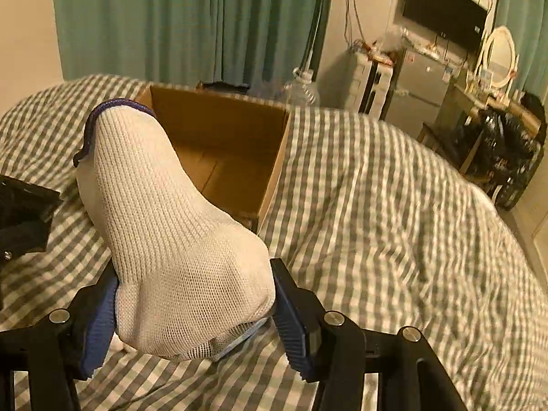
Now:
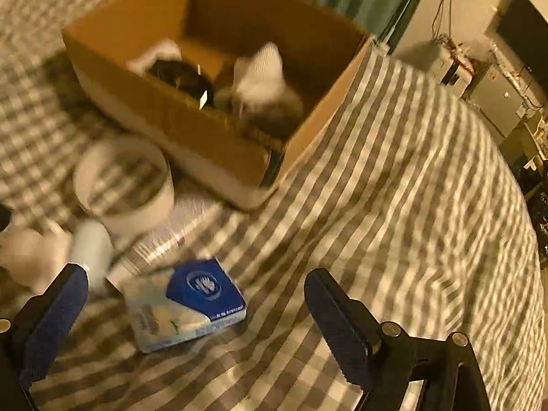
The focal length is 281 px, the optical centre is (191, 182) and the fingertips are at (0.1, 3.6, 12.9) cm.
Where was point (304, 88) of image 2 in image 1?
[256, 166]
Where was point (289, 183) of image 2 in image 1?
[265, 231]
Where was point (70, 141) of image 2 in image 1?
[86, 232]
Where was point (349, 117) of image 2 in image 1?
[291, 169]
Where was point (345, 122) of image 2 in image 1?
[289, 174]
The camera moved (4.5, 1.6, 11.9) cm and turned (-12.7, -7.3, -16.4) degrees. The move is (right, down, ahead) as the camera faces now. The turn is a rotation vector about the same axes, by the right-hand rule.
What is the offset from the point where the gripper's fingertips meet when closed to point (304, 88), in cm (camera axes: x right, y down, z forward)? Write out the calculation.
Same point in image 1: (256, 166)
Lens distortion: too large to triangulate
Estimated depth ~ 29.2 cm
Right of the camera ~ 13.0 cm
Down from the camera ~ -10.9 cm
Offset = (right, down, depth) - fingertips = (13.0, -10.9, 29.2) - (0.1, 3.6, 12.9) = (12.9, -14.5, 16.3) cm
Between the fingers? no
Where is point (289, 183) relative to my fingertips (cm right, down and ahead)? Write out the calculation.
Same point in image 1: (265, 231)
Lens distortion: too large to triangulate
Estimated depth ~ 24.2 cm
Right of the camera ~ 8.9 cm
Down from the camera ~ 0.1 cm
Offset = (right, down, depth) - fingertips = (8.9, 0.1, 24.2) - (0.1, 3.6, 12.9) = (8.8, -3.5, 11.3) cm
Between the fingers? no
